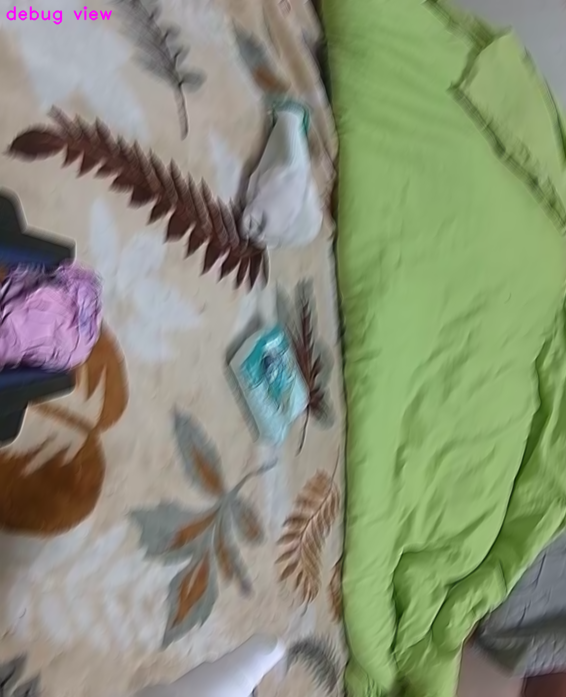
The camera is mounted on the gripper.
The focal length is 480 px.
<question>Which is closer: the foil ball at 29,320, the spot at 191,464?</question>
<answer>The foil ball at 29,320.</answer>
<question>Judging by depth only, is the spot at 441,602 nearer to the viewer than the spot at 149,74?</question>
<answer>No.</answer>
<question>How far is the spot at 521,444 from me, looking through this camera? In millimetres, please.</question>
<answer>About 686mm.</answer>
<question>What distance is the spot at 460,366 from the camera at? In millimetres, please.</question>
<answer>About 596mm.</answer>
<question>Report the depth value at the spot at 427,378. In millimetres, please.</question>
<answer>About 593mm.</answer>
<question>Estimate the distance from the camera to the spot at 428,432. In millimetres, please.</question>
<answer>About 596mm.</answer>
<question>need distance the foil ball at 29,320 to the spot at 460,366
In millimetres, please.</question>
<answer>About 580mm.</answer>
